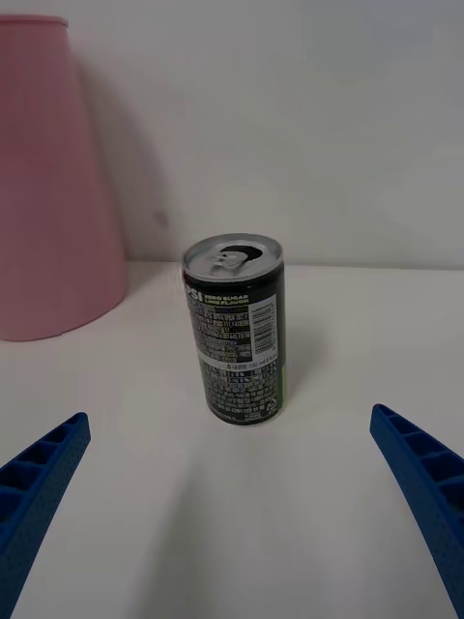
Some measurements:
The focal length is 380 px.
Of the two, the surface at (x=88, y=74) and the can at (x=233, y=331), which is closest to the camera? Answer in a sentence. The can at (x=233, y=331) is closer.
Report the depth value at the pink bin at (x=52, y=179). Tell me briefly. 280 mm, roughly.
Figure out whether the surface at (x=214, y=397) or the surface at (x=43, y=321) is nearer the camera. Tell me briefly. The surface at (x=214, y=397), it seems.
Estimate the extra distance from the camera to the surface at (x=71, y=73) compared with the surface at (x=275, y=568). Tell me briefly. 119 mm more distance.
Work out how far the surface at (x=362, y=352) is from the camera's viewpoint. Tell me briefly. Estimated at 275 mm.
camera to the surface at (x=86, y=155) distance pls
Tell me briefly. Maybe 306 mm.
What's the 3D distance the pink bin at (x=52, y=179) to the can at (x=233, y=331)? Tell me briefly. Roughly 193 mm.
